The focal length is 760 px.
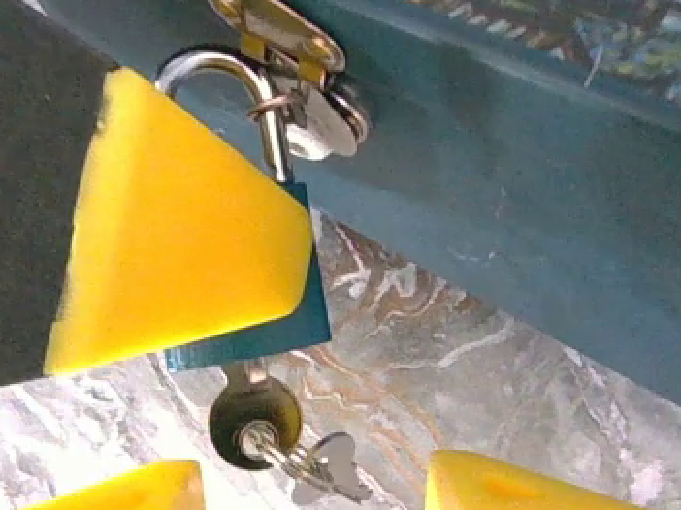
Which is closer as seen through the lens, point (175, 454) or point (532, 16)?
point (532, 16)

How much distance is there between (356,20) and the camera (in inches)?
3.92

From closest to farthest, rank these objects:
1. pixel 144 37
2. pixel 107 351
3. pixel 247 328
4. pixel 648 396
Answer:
pixel 107 351, pixel 247 328, pixel 144 37, pixel 648 396

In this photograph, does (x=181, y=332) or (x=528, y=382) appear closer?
(x=181, y=332)

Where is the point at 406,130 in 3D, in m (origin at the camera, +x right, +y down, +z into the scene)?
(0.010, -0.019, 0.118)

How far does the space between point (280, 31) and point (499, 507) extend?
0.070 m

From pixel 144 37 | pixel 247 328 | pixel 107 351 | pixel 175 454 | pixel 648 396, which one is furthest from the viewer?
pixel 175 454

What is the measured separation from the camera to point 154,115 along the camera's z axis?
0.084 metres

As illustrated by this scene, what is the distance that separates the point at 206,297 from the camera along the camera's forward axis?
9.4 cm

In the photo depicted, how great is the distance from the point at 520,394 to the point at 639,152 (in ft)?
0.320

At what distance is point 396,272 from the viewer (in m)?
0.189

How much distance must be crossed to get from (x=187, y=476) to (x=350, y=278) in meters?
0.110

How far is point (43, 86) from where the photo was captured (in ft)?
0.260

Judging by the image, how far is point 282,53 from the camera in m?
0.113

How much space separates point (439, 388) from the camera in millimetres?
181

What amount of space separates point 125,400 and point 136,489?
123mm

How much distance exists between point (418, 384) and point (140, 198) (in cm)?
11.3

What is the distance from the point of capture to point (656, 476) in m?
0.167

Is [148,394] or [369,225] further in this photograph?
[148,394]

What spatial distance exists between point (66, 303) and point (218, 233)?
0.021m

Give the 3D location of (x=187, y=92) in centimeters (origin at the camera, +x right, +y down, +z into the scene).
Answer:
(-3.2, -3.4, 15.6)

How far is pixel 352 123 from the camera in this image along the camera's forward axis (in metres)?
0.116

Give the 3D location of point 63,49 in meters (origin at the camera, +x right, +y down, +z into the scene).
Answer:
(-0.030, -0.022, 0.080)
